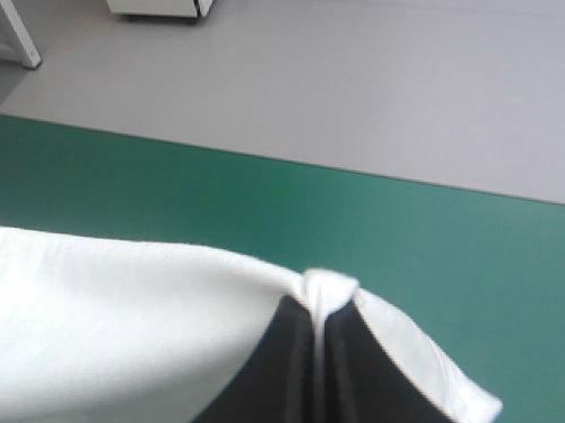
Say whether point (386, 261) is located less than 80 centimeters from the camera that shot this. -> yes
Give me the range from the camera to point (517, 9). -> around 221.5 centimeters
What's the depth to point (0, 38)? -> around 224.7 centimeters
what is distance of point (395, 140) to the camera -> around 180.8 centimeters
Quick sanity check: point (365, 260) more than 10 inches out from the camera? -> yes
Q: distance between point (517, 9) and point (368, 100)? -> around 82.2 centimeters
